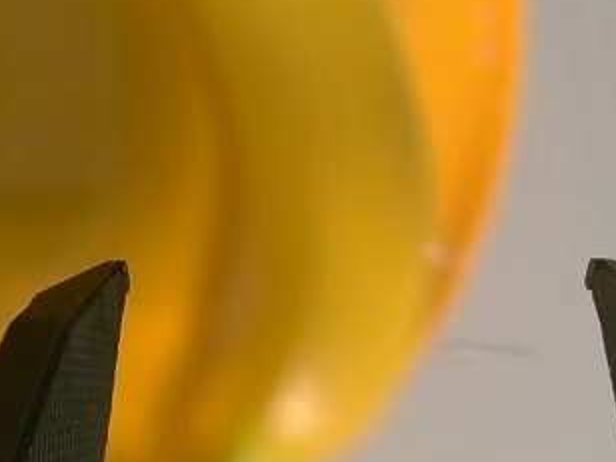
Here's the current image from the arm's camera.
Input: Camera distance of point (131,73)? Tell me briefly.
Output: Measured from the camera, point (131,73) is 144 millimeters away.
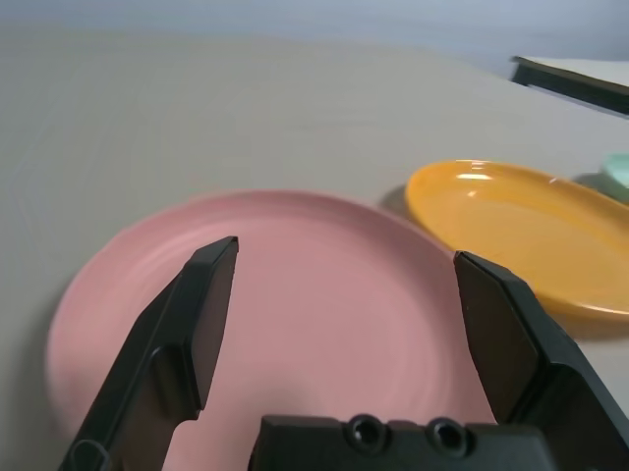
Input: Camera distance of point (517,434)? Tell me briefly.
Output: Measured from the camera, point (517,434) is 60 millimeters away.
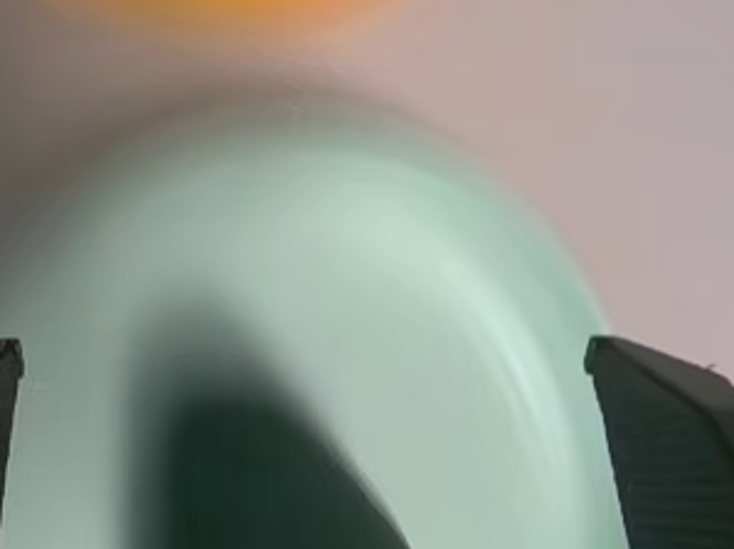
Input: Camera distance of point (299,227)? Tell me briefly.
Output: Measured from the camera, point (299,227) is 222 millimeters away.
